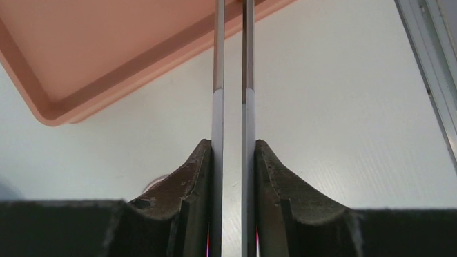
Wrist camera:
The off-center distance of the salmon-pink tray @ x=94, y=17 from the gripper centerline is 14 centimeters to the left.
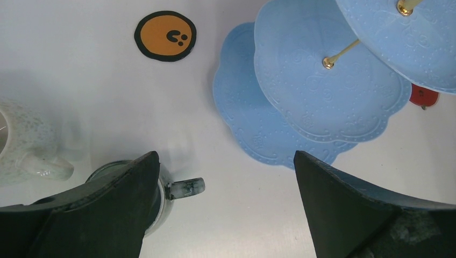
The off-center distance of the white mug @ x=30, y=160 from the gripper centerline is 19 centimeters to the left.
